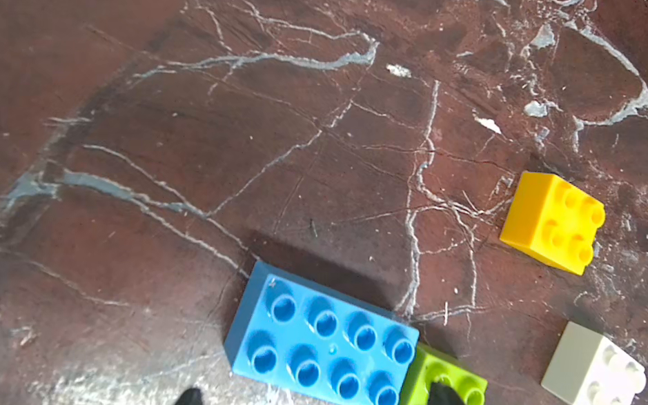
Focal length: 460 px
Guess how far pixel column 194, row 65 is from the lens. -> 15.8 cm
Depth to pixel column 424, row 164, please. -> 19.6 cm
In this image, which is closer: pixel column 350, row 6 or pixel column 30, row 360? -> Pixel column 30, row 360
the depth at pixel column 493, row 259? -> 21.4 cm
How distant is pixel column 350, row 6 from pixel column 493, row 259? -> 12.2 cm
